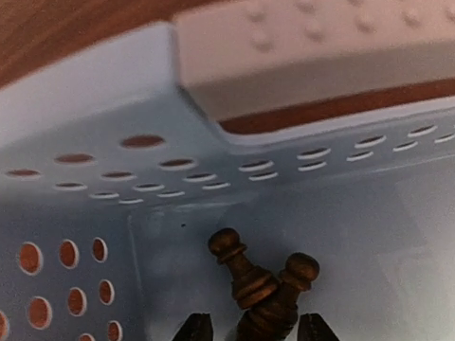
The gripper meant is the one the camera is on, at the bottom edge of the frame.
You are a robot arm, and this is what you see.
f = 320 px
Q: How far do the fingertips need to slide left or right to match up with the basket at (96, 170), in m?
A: My estimate is 0.034 metres left.
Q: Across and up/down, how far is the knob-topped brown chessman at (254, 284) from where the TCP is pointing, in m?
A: I'd say 0.000 metres right and 0.009 metres up.
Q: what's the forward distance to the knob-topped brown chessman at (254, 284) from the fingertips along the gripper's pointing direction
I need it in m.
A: Approx. 0.013 metres.
